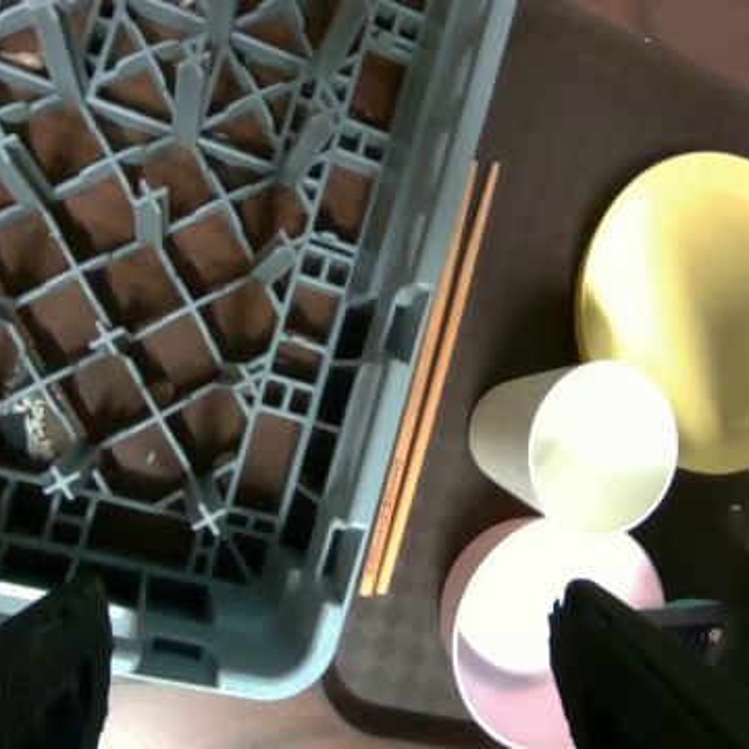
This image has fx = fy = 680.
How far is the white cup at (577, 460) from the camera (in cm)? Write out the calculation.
Physical span ≈ 7.3 cm
Endpoints: (559, 368), (592, 531)
Span in the image = √((592 - 559)² + (531 - 368)²) = 166 px
Distance from the camera = focal length · physical span / span in the image = 680 · 7.3 / 166 = 29.9 cm
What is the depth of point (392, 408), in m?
0.258
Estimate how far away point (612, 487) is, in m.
0.299
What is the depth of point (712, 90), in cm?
40.7
